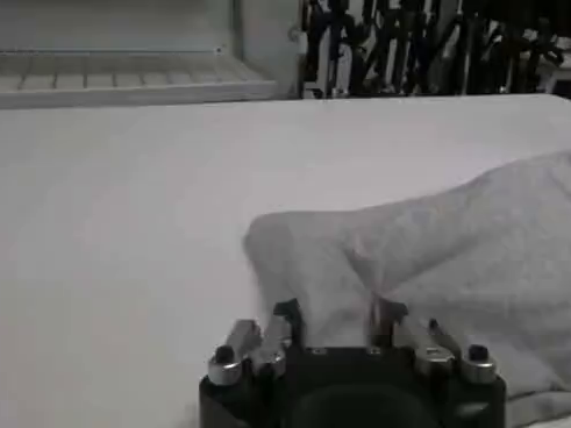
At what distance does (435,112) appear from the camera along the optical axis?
0.625 metres

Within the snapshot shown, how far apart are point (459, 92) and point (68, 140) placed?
1.279m

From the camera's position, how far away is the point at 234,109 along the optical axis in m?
0.571

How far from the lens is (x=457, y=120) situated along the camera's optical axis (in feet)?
1.927

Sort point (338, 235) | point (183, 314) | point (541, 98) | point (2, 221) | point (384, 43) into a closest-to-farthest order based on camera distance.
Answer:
point (183, 314) → point (338, 235) → point (2, 221) → point (541, 98) → point (384, 43)

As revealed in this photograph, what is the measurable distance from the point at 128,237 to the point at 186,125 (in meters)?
0.250

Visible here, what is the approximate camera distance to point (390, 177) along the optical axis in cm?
40.1

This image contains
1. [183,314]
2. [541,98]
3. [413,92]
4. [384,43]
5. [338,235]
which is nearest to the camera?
[183,314]

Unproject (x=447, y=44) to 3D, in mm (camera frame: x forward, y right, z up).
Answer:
(1531, 665, 696)

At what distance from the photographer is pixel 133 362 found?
0.205 metres

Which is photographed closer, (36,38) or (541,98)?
(541,98)

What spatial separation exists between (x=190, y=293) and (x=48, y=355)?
0.257 feet

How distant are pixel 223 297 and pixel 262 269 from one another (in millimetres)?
34

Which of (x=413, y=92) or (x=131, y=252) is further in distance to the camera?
(x=413, y=92)

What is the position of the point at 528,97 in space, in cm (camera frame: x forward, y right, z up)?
(76.6, 51.0, 24.6)

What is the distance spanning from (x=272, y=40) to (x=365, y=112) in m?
0.791

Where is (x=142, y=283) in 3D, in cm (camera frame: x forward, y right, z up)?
(25.5, -9.2, -4.5)

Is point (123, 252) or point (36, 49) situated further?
point (36, 49)

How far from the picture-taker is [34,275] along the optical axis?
0.259 metres

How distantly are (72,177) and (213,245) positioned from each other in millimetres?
179

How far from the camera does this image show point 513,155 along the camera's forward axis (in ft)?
1.557

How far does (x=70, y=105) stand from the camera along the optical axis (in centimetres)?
82.3

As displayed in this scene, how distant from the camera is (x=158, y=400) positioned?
18.7 cm
